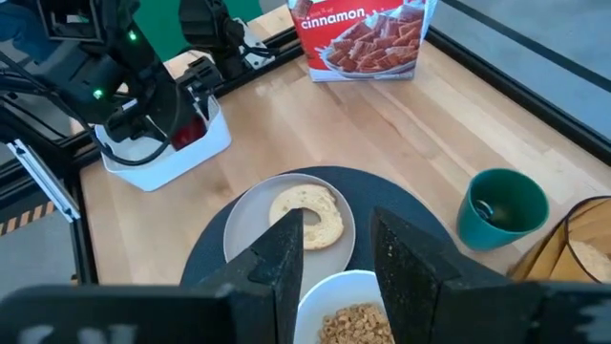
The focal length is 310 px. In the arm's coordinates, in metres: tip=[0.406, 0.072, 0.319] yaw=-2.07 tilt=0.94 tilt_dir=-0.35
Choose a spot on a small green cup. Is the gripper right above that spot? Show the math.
Small green cup: at (503, 211)
Going straight down, the gripper lands at: (366, 322)
Gap right in the picture ≈ 0.184 m
Gap up in the picture ≈ 0.122 m
Picture right, in the arm's axes = (cos(yaw), sin(yaw)) = (cos(-2.07), sin(-2.07)) = (-0.479, -0.878)
Picture up, in the arm's axes = (-sin(yaw), cos(yaw)) = (0.878, -0.479)
Move = gap right × picture right + gap up × picture up = 0.184 × (-0.479, -0.878) + 0.122 × (0.878, -0.479) = (0.019, -0.220) m
New position = tip + move = (0.406, 0.072) + (0.019, -0.220) = (0.425, -0.148) m
Distance to move = √(0.019² + (-0.220)²) = 0.221 m
Lined up (within 0.02 m)? 0.221 ≥ 0.02, so no
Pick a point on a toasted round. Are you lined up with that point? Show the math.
Toasted round: at (310, 196)
Going straight down, the gripper lands at: (366, 322)
Gap right in the picture ≈ -0.065 m
Gap up in the picture ≈ 0.174 m
Picture right, in the arm's axes = (cos(yaw), sin(yaw)) = (cos(-2.07), sin(-2.07)) = (-0.479, -0.878)
Picture up, in the arm's axes = (-sin(yaw), cos(yaw)) = (0.878, -0.479)
Move = gap right × picture right + gap up × picture up = -0.065 × (-0.479, -0.878) + 0.174 × (0.878, -0.479) = (0.184, -0.026) m
New position = tip + move = (0.406, 0.072) + (0.184, -0.026) = (0.590, 0.046) m
Distance to move = √(0.184² + (-0.026)²) = 0.186 m
Lined up (within 0.02 m)? 0.186 ≥ 0.02, so no
